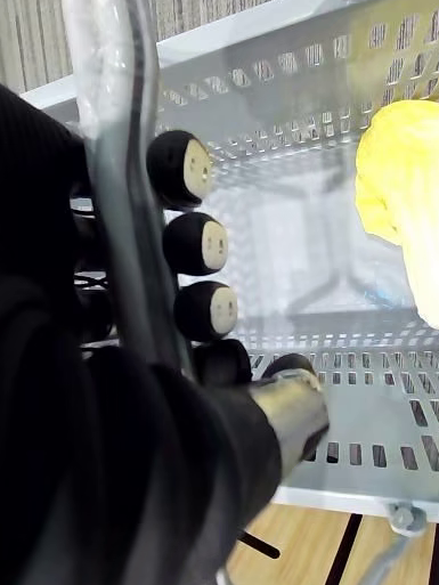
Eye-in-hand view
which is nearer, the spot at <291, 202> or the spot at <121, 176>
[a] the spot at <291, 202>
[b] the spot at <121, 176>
b
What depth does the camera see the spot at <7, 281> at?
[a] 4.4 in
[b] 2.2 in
b
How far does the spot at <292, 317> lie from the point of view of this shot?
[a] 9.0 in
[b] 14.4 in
b
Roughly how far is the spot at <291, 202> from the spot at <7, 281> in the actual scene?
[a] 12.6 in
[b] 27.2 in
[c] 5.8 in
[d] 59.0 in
a
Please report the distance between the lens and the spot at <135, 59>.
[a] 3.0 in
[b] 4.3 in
a
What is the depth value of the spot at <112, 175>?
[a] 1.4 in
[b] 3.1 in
b
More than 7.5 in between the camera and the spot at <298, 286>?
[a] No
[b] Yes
b
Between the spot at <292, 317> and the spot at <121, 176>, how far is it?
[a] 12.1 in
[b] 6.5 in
a
